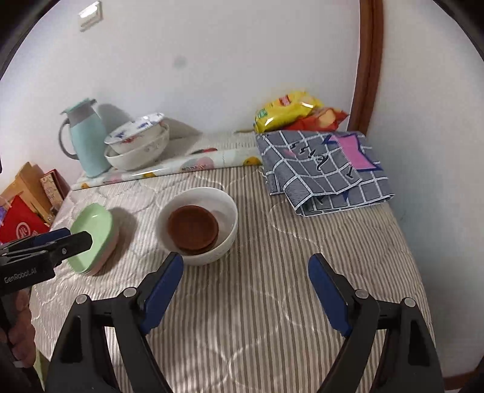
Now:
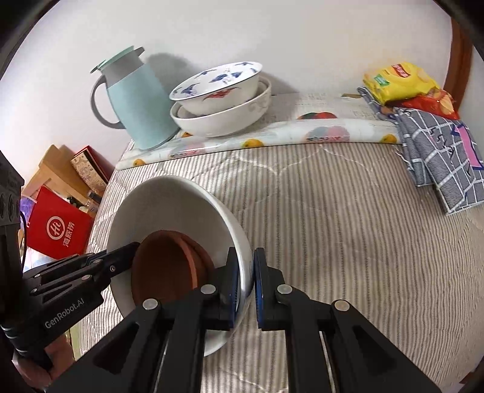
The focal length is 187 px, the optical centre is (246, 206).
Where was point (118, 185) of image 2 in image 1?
[70, 201]
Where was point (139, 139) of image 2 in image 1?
[88, 169]
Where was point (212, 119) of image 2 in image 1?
[124, 157]
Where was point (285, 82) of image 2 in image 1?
[190, 126]
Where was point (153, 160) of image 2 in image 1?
[93, 184]
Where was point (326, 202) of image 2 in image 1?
hidden
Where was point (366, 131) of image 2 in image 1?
[228, 158]
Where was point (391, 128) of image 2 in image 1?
[255, 151]
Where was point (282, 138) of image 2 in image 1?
[166, 170]
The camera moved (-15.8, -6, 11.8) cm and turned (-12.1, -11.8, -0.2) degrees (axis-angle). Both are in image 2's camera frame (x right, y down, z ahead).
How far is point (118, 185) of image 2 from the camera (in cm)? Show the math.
Same point in image 1: (70, 201)
Lens distortion: too large to triangulate
Depth by eye: about 35.2 cm
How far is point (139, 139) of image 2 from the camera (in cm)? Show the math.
Same point in image 1: (88, 169)
Lens distortion: too large to triangulate
Depth by eye: about 35.1 cm
